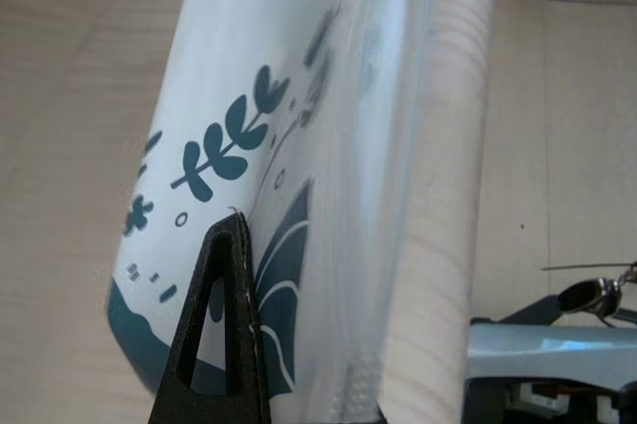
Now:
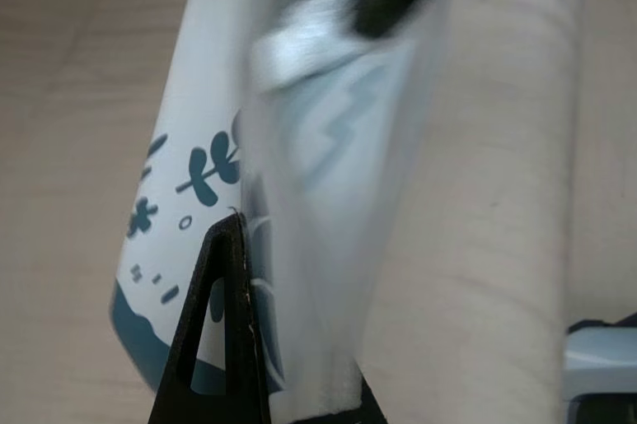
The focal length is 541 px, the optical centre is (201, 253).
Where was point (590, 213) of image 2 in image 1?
[483, 232]
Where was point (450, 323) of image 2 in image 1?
[395, 265]
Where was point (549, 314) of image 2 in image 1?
[461, 263]
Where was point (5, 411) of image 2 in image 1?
[41, 328]
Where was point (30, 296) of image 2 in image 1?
[59, 239]
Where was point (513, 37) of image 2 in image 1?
[443, 67]
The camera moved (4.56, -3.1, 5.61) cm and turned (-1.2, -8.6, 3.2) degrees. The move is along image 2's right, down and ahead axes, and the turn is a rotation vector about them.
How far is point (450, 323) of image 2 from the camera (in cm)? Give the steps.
Same point in image 1: (395, 265)
Lens distortion: small
Corrected for the turn = (395, 265) rotated by (1.2, 8.6, -3.2) degrees = (493, 240)
Shift in y = 240 − 323 = -83 px
Pixels from centre = 240 − 253 = -13 px
Depth = (focal length × move down − pixels from centre × move ahead) ÷ shift = (541 × (-3.1) − (-13) × 5.61) ÷ (-83) = (-1677.1 − (-72.93)) ÷ (-83) = -1604.17 ÷ (-83) = 19.3 cm
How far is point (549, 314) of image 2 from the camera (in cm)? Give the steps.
Same point in image 1: (461, 263)
Lens distortion: small
Corrected for the turn = (461, 263) rotated by (1.2, 8.6, -3.2) degrees = (569, 234)
Shift in y = 234 − 314 = -80 px
Pixels from centre = 234 − 253 = -19 px
Depth = (focal length × move down − pixels from centre × move ahead) ÷ shift = (541 × (-3.1) − (-19) × 5.61) ÷ (-80) = (-1677.1 − (-106.59)) ÷ (-80) = -1570.51 ÷ (-80) = 19.6 cm
